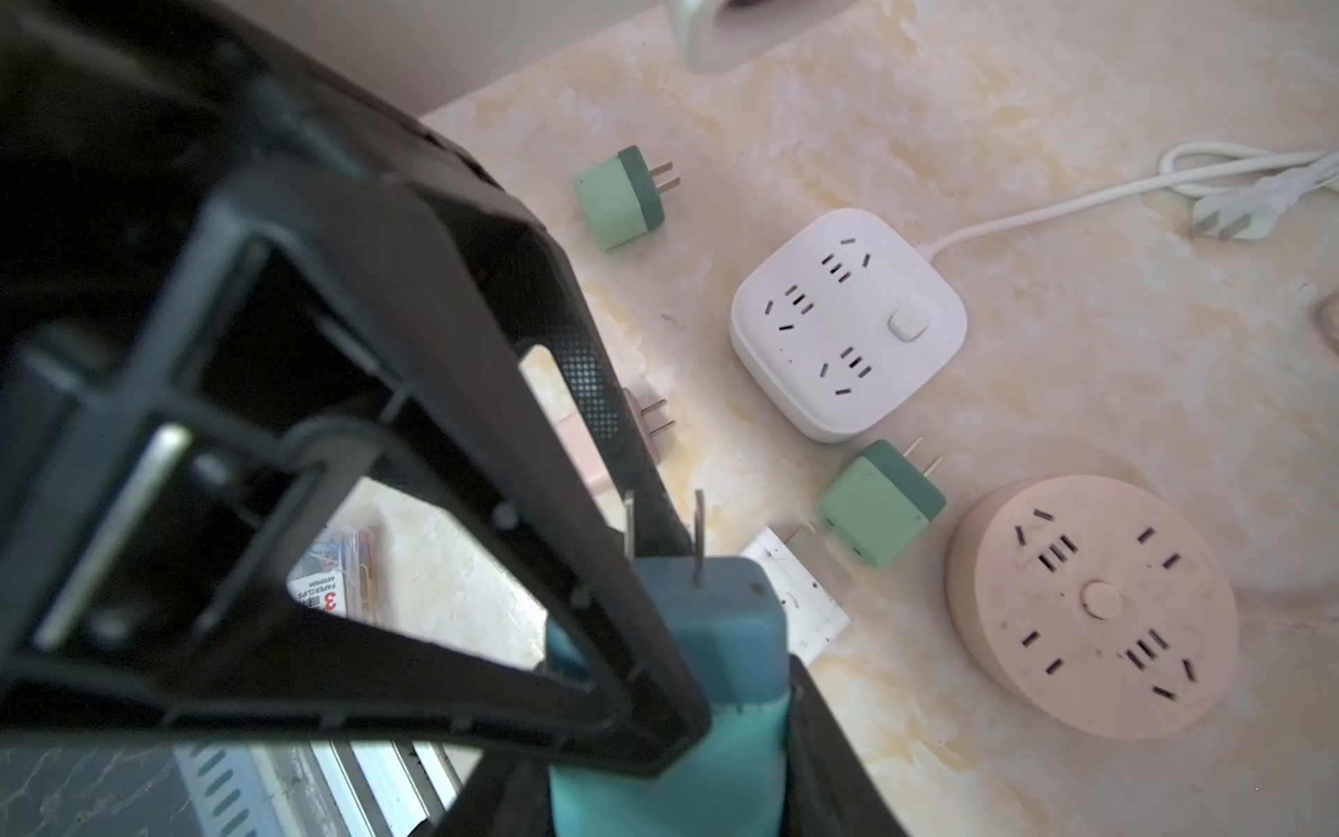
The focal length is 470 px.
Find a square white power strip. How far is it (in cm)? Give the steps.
Pixel: (848, 323)
Endpoints: (765, 392), (921, 255)
Apparent size = √((921 - 765)² + (392 - 255)²) = 208 px
Physical size ≈ 10.3 cm
Distance from the camera = focal length · physical size / apparent size = 470 · 10.3 / 208 = 23.3 cm
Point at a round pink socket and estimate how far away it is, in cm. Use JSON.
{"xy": [1093, 605], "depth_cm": 19.8}
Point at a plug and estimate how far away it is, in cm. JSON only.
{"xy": [706, 630], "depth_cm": 7.4}
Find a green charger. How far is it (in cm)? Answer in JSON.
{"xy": [881, 504], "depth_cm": 22.1}
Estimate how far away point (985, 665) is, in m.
0.212
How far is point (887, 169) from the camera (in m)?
0.284
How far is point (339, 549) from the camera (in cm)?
25.8
